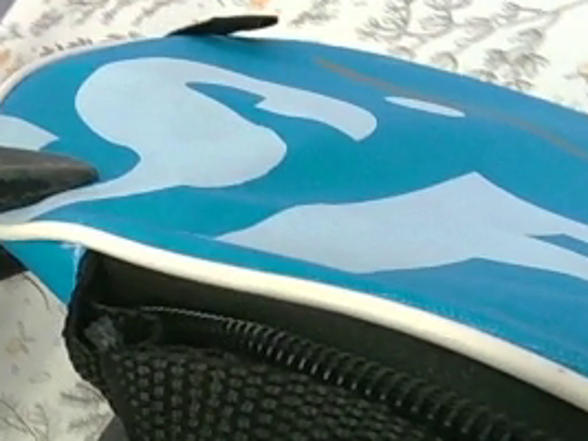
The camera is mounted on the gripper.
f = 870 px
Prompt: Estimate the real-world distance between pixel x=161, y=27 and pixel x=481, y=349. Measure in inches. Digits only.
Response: 17.3

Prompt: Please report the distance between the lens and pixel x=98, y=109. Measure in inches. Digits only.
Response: 7.5

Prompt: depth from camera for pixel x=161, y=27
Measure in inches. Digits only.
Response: 20.0

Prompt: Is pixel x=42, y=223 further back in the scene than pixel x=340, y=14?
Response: no

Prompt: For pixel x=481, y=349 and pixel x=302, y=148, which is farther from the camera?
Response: pixel x=302, y=148

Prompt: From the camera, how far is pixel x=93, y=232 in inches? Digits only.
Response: 4.9

